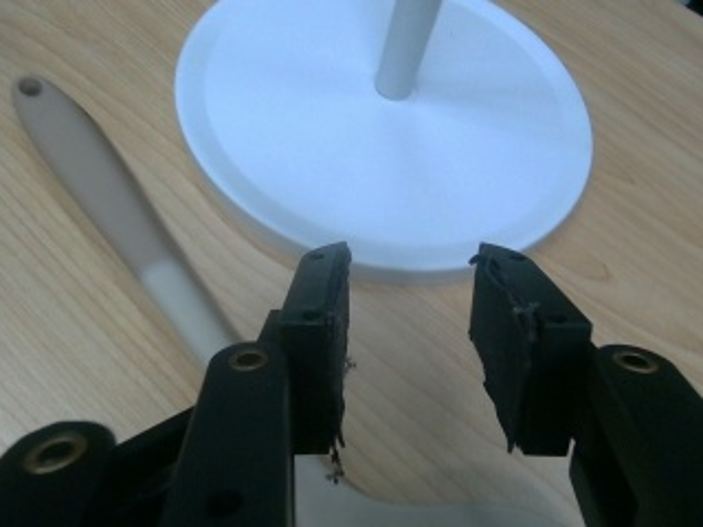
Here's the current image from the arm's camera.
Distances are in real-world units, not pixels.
- distance the spot at (403, 484) and the spot at (227, 297)
- It's about 3.7 inches.
- distance the spot at (587, 361) and the spot at (201, 29)
- It's about 9.6 inches.
- distance the spot at (416, 457) and the spot at (592, 446)
- It's about 4.2 inches.
